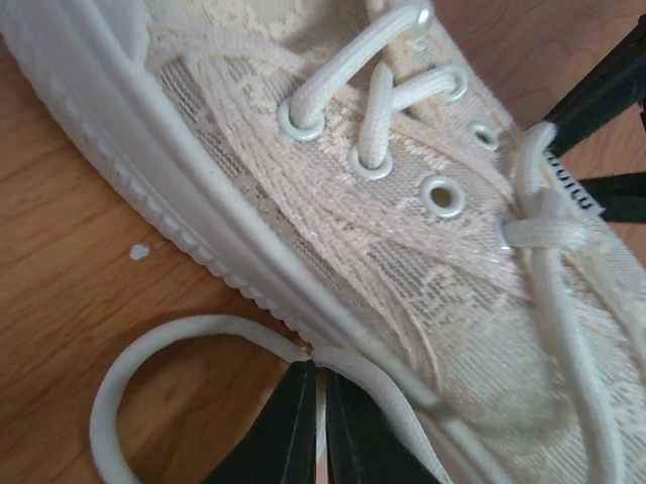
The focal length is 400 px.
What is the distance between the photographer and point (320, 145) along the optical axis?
7.4cm

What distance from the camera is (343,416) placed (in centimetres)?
6.5

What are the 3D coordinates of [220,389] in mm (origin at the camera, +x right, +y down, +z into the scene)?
(-26, 39, 105)

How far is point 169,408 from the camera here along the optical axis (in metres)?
0.10

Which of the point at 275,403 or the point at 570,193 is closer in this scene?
the point at 275,403

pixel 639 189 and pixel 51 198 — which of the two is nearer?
pixel 51 198

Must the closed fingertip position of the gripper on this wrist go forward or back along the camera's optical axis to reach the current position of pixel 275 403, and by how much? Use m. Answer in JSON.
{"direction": "back", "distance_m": 0.025}

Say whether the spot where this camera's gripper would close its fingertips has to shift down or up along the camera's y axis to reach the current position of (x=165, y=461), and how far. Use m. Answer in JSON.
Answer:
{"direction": "down", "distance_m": 0.019}

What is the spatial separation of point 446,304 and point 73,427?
0.09 metres

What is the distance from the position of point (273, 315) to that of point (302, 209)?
0.05m

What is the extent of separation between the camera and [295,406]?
0.07 m

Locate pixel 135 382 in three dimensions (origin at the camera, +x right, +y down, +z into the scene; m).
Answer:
(-0.045, 0.034, 0.097)

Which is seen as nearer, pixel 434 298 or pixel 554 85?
pixel 434 298

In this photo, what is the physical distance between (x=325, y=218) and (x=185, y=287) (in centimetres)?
5.4

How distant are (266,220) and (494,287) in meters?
0.04

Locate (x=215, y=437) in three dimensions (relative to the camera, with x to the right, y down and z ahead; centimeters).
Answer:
(-2.7, 5.0, 10.2)

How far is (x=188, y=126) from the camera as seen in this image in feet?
0.23

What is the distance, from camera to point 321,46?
3.97 inches

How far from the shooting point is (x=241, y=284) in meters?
0.09

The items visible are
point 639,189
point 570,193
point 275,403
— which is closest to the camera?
point 275,403

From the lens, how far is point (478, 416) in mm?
77

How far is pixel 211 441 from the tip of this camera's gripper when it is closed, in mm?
34

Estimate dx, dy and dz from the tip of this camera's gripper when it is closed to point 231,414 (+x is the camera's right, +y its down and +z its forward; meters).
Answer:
(-0.024, 0.011, 0.010)

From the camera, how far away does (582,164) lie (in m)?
0.21

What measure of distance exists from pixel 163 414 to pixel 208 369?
0.049ft

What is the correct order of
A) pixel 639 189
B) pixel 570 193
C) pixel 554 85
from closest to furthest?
1. pixel 570 193
2. pixel 639 189
3. pixel 554 85

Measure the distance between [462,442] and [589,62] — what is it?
0.25m
